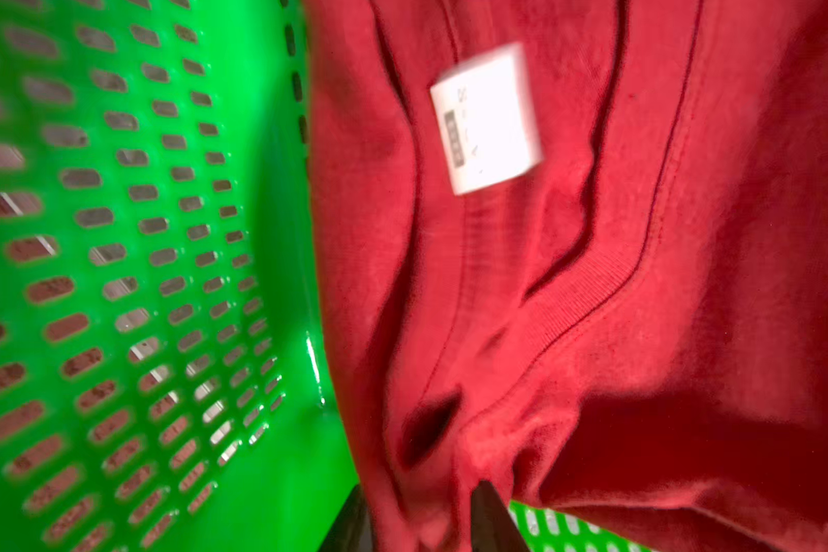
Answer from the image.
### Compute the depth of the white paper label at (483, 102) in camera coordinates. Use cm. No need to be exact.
It's roughly 8 cm from the lens.

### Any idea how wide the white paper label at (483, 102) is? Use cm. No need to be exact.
It's about 2 cm across.

